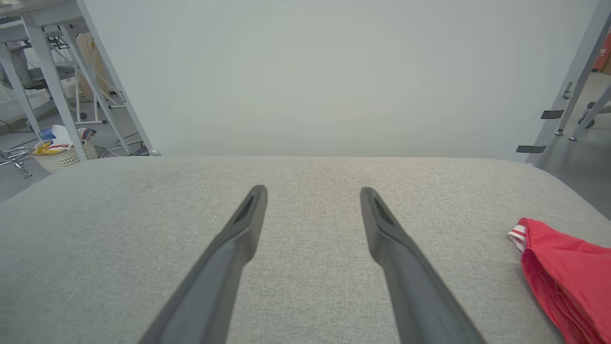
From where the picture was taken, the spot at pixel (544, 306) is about 19.9cm away.
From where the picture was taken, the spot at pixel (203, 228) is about 31.7cm away.
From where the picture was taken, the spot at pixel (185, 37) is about 59.9cm away.
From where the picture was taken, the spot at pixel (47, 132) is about 137.3cm away.
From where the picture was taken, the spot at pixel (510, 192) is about 33.9cm away.
